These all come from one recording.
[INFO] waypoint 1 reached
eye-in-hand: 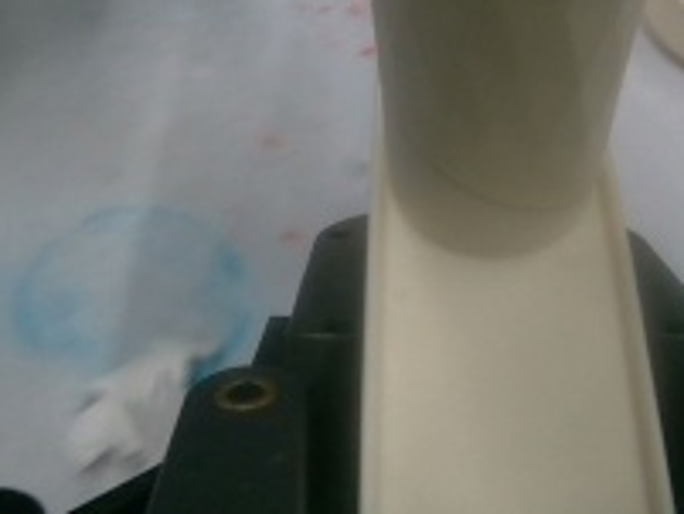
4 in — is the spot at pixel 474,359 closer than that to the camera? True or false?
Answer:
True.
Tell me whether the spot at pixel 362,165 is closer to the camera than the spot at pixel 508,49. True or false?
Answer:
False.
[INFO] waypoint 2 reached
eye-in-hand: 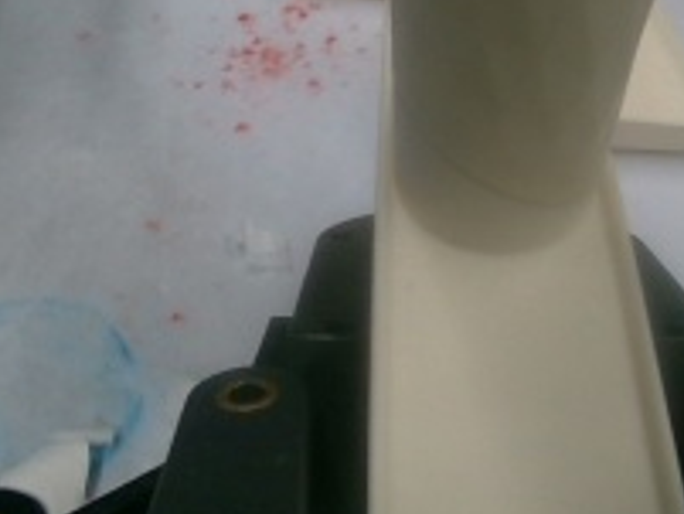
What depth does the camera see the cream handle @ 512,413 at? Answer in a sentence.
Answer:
Seen from the camera, the cream handle @ 512,413 lies at a depth of 2.9 in.
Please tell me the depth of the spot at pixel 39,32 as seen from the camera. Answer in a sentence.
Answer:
From the look of it, the spot at pixel 39,32 is 9.4 in from the camera.
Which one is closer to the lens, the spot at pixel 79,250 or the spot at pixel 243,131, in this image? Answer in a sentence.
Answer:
Comparing how far the spot at pixel 79,250 and the spot at pixel 243,131 are from the camera, the nearer is the spot at pixel 79,250.
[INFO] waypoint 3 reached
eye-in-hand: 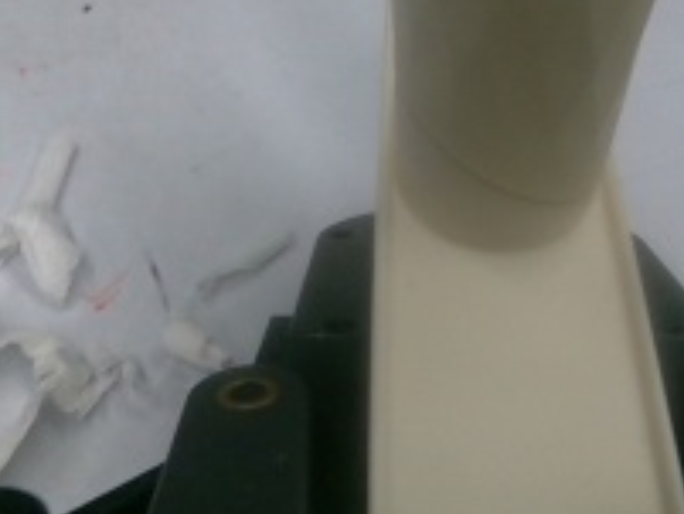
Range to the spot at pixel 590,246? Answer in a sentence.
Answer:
From the lens, the spot at pixel 590,246 is about 3.5 in away.
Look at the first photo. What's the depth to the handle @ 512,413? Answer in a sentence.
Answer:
From the look of it, the handle @ 512,413 is 2.9 in from the camera.
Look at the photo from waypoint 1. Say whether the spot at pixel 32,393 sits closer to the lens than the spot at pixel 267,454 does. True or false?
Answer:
False.
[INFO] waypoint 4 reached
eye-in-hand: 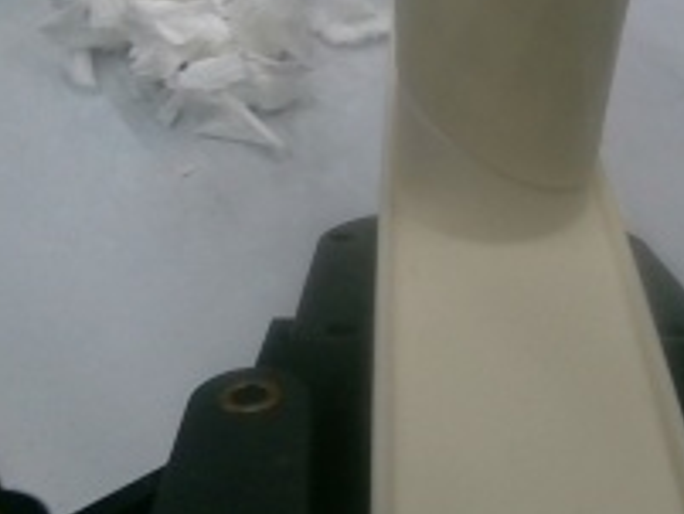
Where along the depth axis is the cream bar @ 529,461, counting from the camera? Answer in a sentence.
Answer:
From where the picture was taken, the cream bar @ 529,461 is about 2.8 in away.
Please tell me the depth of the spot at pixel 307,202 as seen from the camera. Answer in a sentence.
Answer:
The spot at pixel 307,202 is at a depth of 8.6 in.
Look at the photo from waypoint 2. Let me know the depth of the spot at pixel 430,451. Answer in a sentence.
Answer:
From the lens, the spot at pixel 430,451 is about 2.9 in away.
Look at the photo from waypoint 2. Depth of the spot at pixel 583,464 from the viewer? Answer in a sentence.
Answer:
Seen from the camera, the spot at pixel 583,464 lies at a depth of 2.8 in.
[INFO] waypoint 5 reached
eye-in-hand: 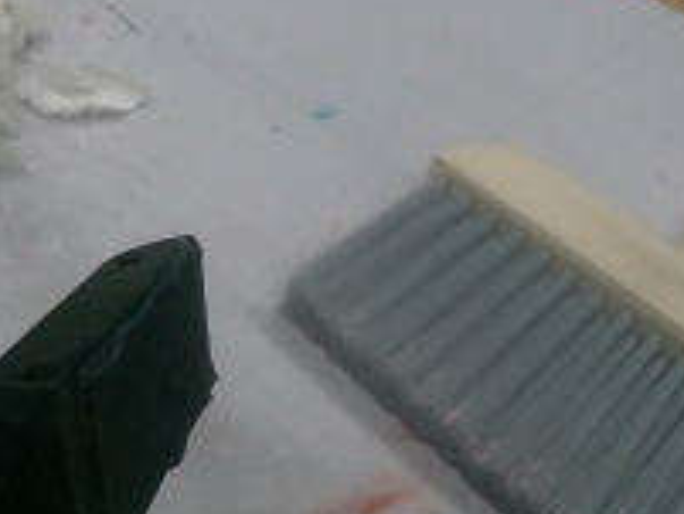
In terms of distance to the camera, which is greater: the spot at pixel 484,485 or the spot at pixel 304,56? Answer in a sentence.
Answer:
Of the spot at pixel 484,485 and the spot at pixel 304,56, the one sitting further away is the spot at pixel 304,56.
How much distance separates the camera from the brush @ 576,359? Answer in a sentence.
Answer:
From the viewpoint of this photo, the brush @ 576,359 is 7.3 in away.
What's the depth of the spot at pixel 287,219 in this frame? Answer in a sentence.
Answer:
The camera sees the spot at pixel 287,219 at a depth of 8.8 in.
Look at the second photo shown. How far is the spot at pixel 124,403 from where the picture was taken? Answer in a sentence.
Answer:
In camera coordinates, the spot at pixel 124,403 has a depth of 7.1 in.
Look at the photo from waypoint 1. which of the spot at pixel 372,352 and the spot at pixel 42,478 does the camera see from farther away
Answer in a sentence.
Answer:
Of the two, the spot at pixel 372,352 and the spot at pixel 42,478, the farther is the spot at pixel 42,478.
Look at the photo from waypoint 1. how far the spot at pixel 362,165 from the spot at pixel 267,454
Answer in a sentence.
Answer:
The vector from the spot at pixel 362,165 to the spot at pixel 267,454 has a length of 5.1 in.
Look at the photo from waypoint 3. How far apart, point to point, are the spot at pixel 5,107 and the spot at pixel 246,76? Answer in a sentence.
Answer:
The actual distance between the spot at pixel 5,107 and the spot at pixel 246,76 is close to 2.4 in.
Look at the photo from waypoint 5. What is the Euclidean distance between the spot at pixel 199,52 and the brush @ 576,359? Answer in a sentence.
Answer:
The distance separating the spot at pixel 199,52 and the brush @ 576,359 is roughly 7.0 in.
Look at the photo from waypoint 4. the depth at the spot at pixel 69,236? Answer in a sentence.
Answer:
From the lens, the spot at pixel 69,236 is about 8.8 in away.
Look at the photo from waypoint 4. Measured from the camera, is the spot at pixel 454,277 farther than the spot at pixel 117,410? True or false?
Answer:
False.
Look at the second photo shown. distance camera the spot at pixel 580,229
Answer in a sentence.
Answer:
Relative to the camera, the spot at pixel 580,229 sits at a depth of 3.6 in.
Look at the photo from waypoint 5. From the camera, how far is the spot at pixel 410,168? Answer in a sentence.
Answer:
The spot at pixel 410,168 is at a depth of 10.0 in.
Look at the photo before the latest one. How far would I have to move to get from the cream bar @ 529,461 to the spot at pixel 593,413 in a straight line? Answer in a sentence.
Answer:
The segment joining the cream bar @ 529,461 and the spot at pixel 593,413 has a length of 0.3 in.
